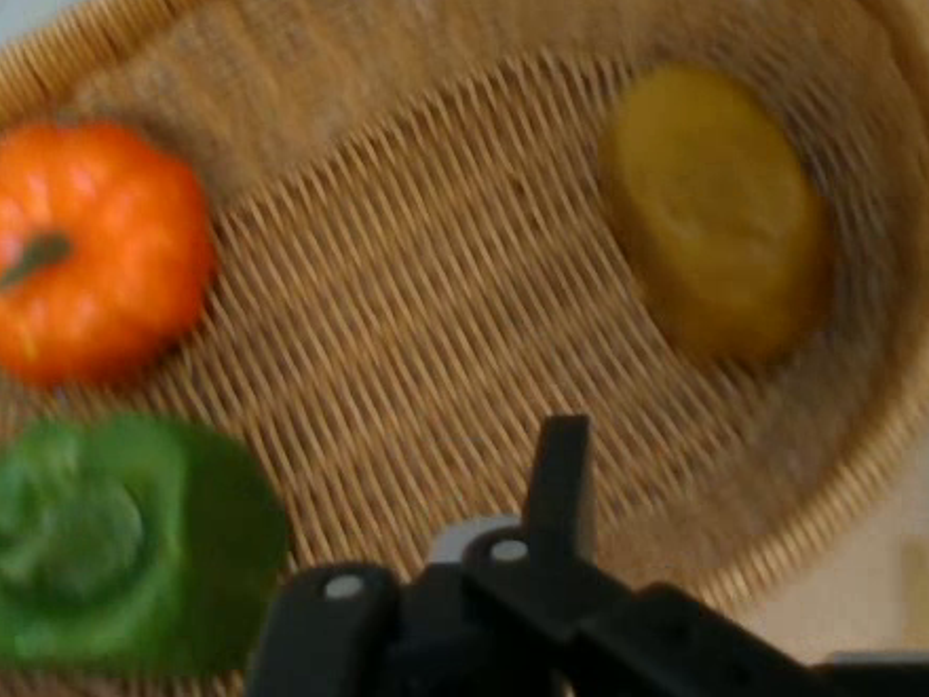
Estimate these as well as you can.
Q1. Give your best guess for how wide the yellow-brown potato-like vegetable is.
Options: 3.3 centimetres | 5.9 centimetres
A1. 5.9 centimetres

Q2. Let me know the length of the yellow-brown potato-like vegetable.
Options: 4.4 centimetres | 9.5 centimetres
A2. 9.5 centimetres

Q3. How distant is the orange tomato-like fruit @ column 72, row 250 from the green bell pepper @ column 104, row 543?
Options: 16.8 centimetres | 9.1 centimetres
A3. 9.1 centimetres

